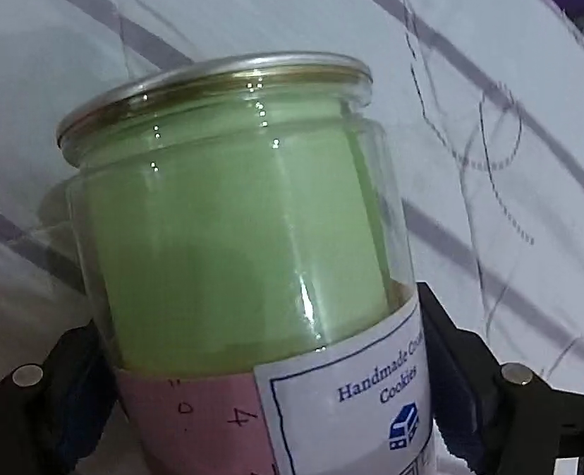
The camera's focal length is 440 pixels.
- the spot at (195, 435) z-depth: 3 in.
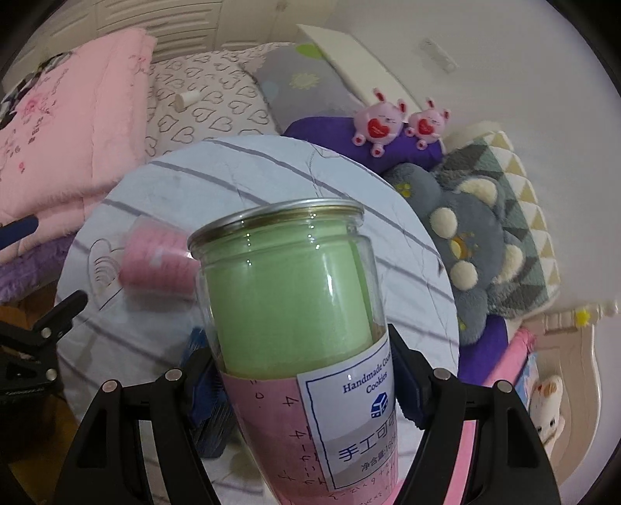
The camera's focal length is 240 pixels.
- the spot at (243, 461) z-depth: 7 in.
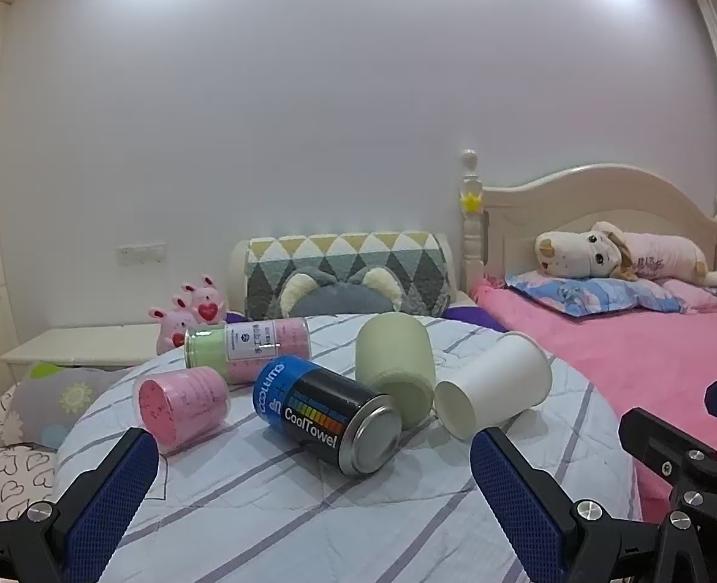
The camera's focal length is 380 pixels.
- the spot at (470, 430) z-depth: 11 in.
